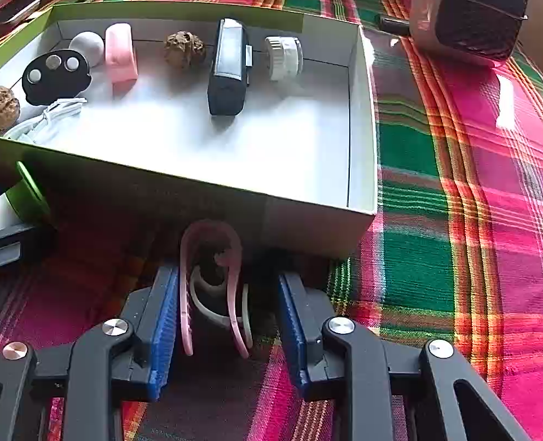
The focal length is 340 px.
Let me know the depth of the pink clip at column 234, row 295. [inches] Just the number.
Answer:
4.3
Checking: how far is pixel column 135, row 175 from my camera right now? [inches] Just the number.
Answer:
4.4
Could you check if pixel column 462, row 286 is closer to the camera than 10 inches? Yes or no?
Answer:
yes
pixel column 128, row 282 further than 2 inches from cam
Yes or no?
Answer:
yes
